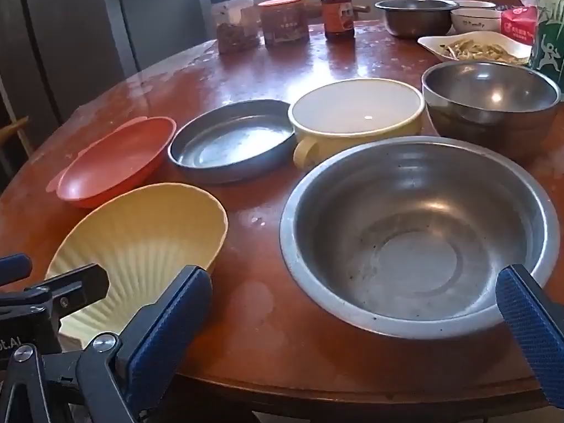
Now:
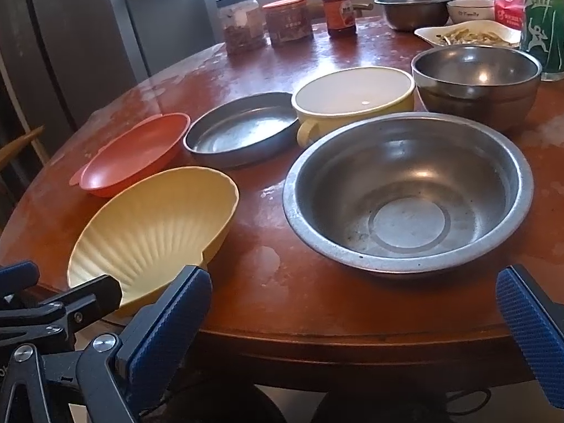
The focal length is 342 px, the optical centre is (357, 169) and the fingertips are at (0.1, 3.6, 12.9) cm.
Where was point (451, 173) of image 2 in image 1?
[464, 206]
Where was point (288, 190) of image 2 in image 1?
[286, 226]
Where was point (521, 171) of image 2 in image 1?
[546, 215]
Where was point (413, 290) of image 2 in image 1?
[421, 348]
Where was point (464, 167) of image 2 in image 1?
[477, 200]
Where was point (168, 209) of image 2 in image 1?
[150, 231]
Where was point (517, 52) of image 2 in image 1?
[530, 72]
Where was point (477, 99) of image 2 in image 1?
[493, 125]
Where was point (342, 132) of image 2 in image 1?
[346, 156]
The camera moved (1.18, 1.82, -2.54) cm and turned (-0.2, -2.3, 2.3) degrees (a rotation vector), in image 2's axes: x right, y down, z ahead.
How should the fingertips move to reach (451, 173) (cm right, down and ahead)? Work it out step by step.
Match in image 1: (464, 206)
Lens distortion: small
Corrected for the turn = (464, 206) rotated by (0.2, 2.3, -2.3) degrees = (481, 201)
Shift in x = 481 - 451 = 30 px
Pixels from centre = 481 - 357 = 124 px
Depth = (focal length × move right - pixels from centre × move ahead) / shift = (342 × 1.18 - 124 × (-2.54)) / 30 = (403.56 - (-314.96)) / 30 = 718.52 / 30 = 24.0 cm
Right of the camera ≈ 6.8 cm
Down from the camera ≈ 0.3 cm
Offset = (right, down, depth) - fingertips = (6.8, 0.3, 24.0) - (0.1, 3.6, 12.9) = (6.7, -3.3, 11.1) cm
Would closing now pinch that exact spot? no
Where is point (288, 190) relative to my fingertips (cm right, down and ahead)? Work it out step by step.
Match in image 1: (286, 226)
Lens distortion: small
Corrected for the turn = (286, 226) rotated by (0.2, 2.3, -2.3) degrees = (303, 227)
Shift in y = 227 - 190 = 37 px
Pixels from centre = 227 - 169 = 58 px
Depth = (focal length × move down - pixels from centre × move ahead) / shift = (342 × 1.82 - 58 × (-2.54)) / 37 = (622.44 - (-147.32)) / 37 = 769.76 / 37 = 20.8 cm
Right of the camera = (x - centre x) × depth / focal length = (288 - 357) × 20.8 / 342 = -4.2 cm
Down from the camera = (y - centre y) × depth / focal length = (190 - 169) × 20.8 / 342 = 1.3 cm
Offset = (right, down, depth) - fingertips = (-4.2, 1.3, 20.8) - (0.1, 3.6, 12.9) = (-4.3, -2.3, 7.9) cm
Would closing now pinch that exact spot? no
